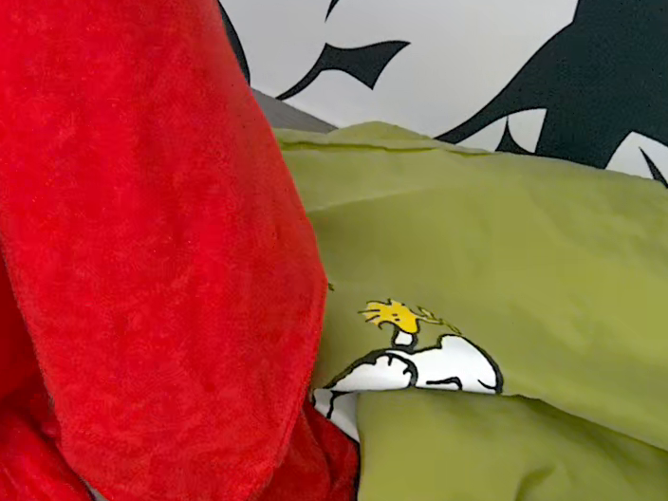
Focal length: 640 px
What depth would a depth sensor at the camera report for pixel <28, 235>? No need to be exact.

6 inches

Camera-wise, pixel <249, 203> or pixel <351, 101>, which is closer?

pixel <249, 203>

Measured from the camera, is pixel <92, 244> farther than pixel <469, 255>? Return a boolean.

false

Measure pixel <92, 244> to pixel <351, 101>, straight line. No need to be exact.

20 inches

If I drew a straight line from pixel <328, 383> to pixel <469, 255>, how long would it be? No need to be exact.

5 inches

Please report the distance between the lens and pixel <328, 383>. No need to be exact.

11 inches

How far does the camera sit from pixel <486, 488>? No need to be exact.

10 inches

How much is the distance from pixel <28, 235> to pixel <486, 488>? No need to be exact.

8 inches

